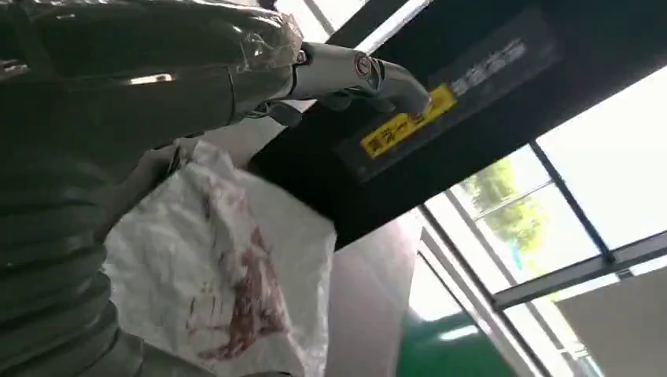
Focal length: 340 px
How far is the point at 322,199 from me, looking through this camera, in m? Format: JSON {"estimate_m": 0.330}
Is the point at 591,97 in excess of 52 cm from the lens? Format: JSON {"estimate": false}
